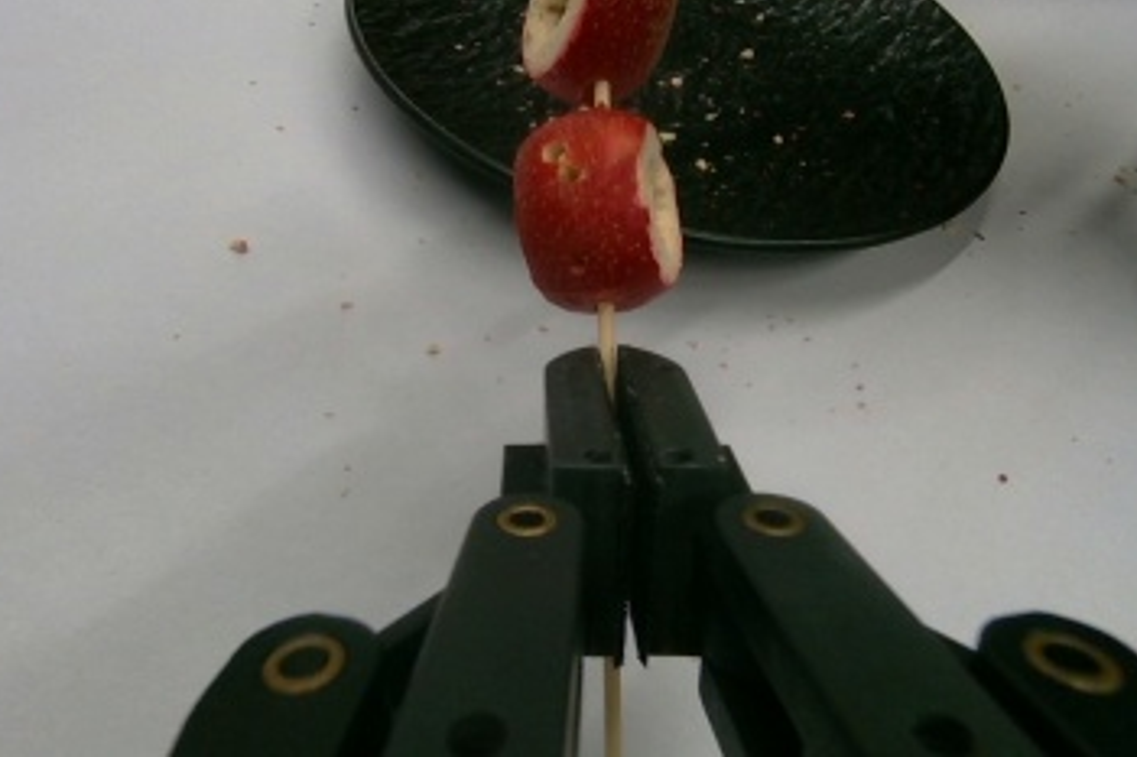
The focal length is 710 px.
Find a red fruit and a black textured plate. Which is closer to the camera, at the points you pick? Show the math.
Red fruit: at (589, 173), depth ≈ 9.0 cm
Black textured plate: at (820, 99), depth ≈ 22.9 cm
Depths: 9.0 < 22.9
Answer: red fruit
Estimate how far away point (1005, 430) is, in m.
0.170
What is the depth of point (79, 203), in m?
0.175
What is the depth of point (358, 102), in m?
0.212
